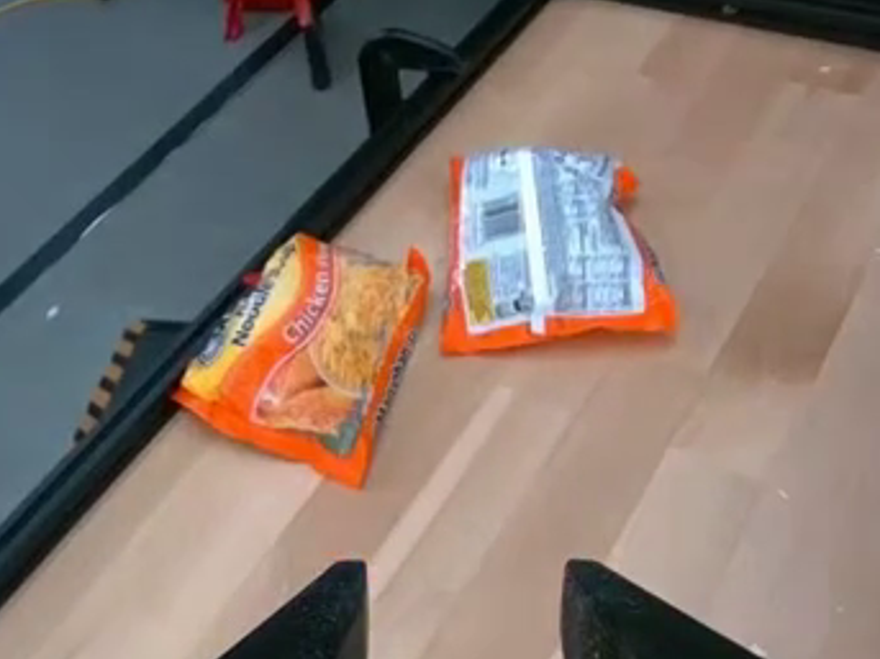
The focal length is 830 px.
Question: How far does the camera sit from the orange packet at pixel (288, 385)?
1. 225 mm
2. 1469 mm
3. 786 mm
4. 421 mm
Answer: 4

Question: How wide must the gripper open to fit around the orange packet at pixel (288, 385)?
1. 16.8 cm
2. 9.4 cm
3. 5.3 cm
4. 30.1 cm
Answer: 2

